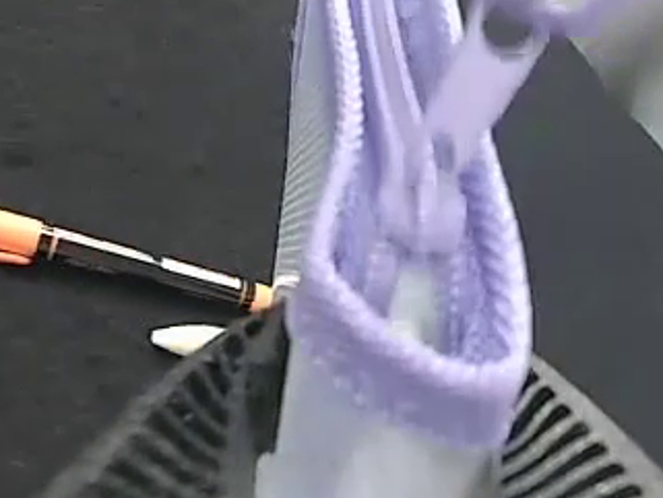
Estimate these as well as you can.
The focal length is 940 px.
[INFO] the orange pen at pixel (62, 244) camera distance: 31 cm.
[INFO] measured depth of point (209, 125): 38 cm.
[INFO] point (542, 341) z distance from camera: 40 cm.
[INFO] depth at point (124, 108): 36 cm.
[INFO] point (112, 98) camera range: 36 cm.
